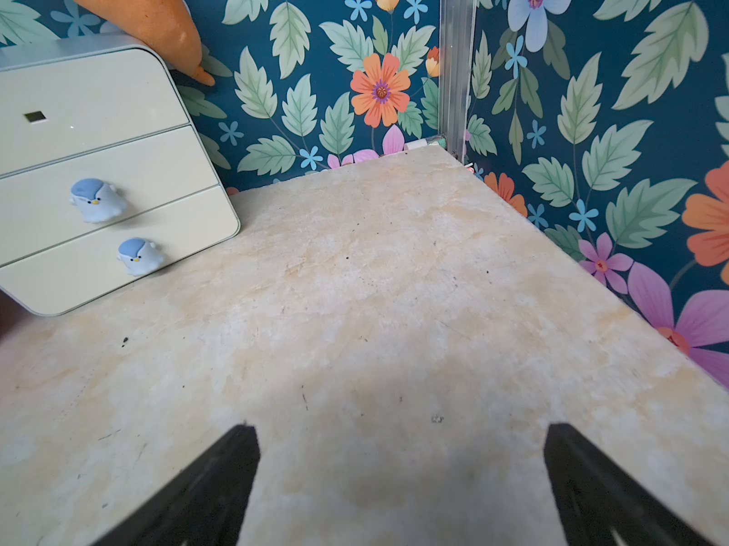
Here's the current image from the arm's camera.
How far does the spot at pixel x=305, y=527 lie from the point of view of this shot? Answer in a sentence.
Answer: That's 16.3 cm.
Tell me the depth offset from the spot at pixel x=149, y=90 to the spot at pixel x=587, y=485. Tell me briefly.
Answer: Looks like -19.1 cm.
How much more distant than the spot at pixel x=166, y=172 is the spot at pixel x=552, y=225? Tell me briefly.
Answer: Estimated 4.9 cm.
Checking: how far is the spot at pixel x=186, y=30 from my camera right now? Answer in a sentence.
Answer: It's about 29.2 cm away.
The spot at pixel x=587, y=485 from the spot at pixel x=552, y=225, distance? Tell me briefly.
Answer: ~33.3 cm
